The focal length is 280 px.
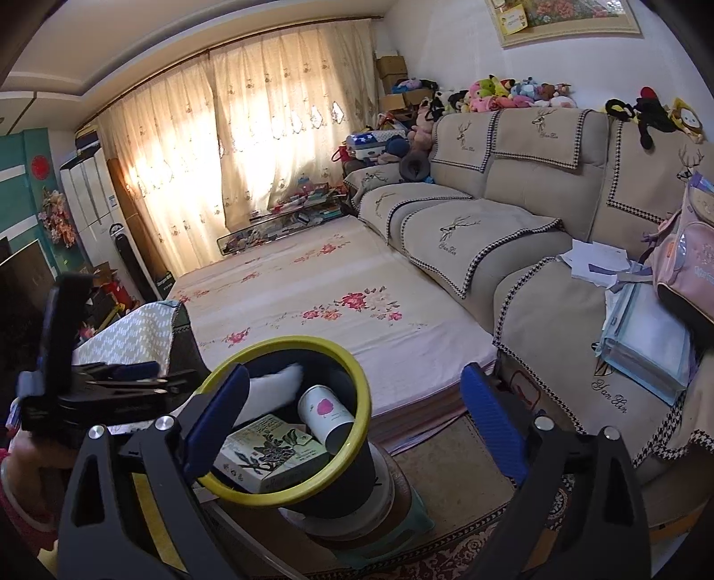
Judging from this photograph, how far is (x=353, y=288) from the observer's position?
53.71 inches

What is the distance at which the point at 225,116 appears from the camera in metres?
2.029

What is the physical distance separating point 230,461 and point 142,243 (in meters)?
2.819

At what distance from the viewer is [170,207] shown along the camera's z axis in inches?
87.64

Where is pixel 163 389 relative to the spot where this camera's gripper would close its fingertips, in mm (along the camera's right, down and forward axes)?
(-146, 37, 33)

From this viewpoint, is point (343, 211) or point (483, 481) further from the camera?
point (343, 211)

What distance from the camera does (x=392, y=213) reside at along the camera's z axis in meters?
1.471

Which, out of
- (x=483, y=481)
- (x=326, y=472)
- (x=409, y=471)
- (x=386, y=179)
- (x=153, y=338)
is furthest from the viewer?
(x=386, y=179)

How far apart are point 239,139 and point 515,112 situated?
2340 millimetres

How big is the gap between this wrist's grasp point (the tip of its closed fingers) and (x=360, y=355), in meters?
0.845

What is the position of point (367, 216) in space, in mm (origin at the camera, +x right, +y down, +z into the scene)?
(91, -517, 1836)

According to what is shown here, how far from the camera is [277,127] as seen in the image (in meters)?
2.244

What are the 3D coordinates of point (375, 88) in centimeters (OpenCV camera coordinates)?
(21.7, -207.2, 223.0)

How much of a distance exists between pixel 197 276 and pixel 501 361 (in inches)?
94.21

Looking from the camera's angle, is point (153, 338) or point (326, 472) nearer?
point (326, 472)

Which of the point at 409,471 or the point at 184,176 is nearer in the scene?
the point at 409,471

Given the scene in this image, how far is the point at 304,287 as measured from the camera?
148.0cm

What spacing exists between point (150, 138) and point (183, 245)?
3.988ft

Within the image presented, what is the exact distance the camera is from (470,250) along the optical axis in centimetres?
87.7

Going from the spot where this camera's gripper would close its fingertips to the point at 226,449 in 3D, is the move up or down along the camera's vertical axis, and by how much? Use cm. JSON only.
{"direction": "down", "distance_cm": 13.2}

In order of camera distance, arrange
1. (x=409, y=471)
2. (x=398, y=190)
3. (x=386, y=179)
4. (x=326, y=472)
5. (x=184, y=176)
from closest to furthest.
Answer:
1. (x=326, y=472)
2. (x=409, y=471)
3. (x=398, y=190)
4. (x=386, y=179)
5. (x=184, y=176)

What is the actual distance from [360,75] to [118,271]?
9.754ft

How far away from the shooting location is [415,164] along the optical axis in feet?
6.121

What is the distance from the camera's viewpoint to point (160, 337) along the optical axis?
388 millimetres

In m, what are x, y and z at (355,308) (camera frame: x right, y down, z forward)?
(0.005, 0.074, 1.207)

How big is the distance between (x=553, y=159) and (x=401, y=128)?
1586mm

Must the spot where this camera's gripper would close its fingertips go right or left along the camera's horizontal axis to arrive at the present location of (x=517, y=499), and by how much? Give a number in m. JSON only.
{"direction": "right", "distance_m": 0.037}
